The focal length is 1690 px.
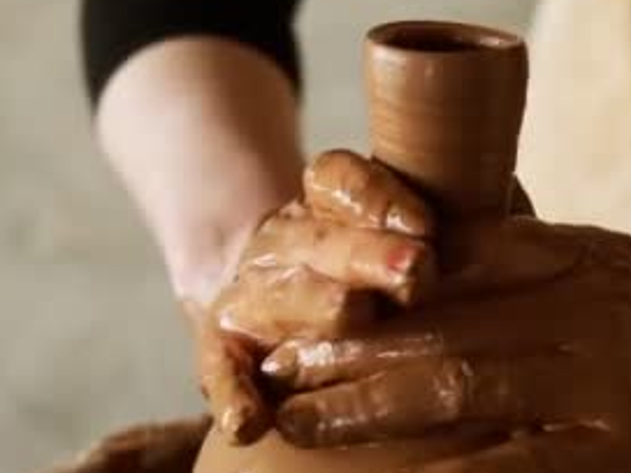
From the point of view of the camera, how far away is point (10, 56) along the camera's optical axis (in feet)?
7.54

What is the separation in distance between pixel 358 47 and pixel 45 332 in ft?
2.07

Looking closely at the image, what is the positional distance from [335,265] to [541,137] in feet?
2.23

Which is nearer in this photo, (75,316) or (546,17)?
(546,17)

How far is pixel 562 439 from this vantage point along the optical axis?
725 millimetres

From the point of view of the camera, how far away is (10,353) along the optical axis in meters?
2.46

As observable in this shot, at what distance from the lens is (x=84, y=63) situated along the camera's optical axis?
1354 millimetres

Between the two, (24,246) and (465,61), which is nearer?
(465,61)

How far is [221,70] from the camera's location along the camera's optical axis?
1.25 m

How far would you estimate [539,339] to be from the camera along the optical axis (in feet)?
2.40

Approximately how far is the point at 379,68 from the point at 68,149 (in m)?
1.64

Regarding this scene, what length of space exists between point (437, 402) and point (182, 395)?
1.72 metres

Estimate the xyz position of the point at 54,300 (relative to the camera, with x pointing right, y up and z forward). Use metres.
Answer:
(-0.36, -0.09, 2.42)

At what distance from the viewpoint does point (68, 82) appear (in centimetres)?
230

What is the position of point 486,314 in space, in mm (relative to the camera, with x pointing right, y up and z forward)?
(74, -34, 732)

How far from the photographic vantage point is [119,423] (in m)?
2.43

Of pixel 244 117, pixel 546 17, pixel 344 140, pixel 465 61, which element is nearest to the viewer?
pixel 465 61

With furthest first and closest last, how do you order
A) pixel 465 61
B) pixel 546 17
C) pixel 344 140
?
1. pixel 344 140
2. pixel 546 17
3. pixel 465 61

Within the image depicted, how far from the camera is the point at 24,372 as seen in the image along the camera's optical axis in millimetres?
2457

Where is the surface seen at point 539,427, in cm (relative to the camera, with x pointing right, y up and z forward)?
(10, -8, 73)

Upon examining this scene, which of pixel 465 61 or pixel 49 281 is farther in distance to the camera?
pixel 49 281

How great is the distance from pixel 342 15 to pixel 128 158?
982 millimetres

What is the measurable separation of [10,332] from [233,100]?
4.26 feet
